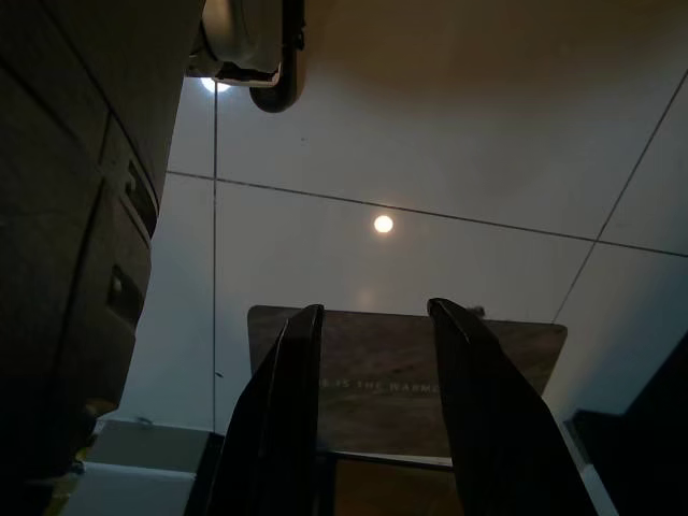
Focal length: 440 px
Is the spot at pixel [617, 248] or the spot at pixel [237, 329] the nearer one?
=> The spot at pixel [617, 248].
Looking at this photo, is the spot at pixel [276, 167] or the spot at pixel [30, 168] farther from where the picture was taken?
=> The spot at pixel [276, 167].
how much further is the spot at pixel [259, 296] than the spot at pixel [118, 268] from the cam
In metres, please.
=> ~0.606 meters.
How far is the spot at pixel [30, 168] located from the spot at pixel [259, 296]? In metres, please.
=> ~0.628 meters.
